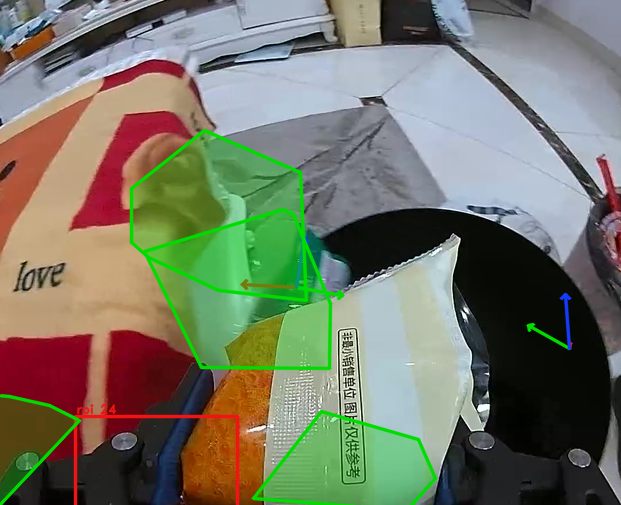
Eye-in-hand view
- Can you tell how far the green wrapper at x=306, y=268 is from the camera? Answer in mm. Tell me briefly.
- Estimated at 171 millimeters.
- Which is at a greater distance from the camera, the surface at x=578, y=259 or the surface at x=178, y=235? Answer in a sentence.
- The surface at x=578, y=259 is deeper.
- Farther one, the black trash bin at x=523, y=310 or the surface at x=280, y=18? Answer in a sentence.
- The surface at x=280, y=18 lies farther out.
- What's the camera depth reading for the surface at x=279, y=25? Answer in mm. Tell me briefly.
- Around 1432 millimeters.
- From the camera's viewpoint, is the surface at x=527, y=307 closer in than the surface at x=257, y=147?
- Yes
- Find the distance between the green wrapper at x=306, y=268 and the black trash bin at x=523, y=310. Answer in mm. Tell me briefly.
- roughly 152 millimeters
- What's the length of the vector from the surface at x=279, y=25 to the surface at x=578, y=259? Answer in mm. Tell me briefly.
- Estimated: 1563 millimeters.
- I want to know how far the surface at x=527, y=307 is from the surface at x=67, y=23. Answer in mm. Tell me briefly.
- Just about 1973 millimeters.
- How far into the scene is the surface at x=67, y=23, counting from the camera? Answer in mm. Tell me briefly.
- About 1134 millimeters.
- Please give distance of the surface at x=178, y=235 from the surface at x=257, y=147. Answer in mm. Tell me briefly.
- 898 millimeters
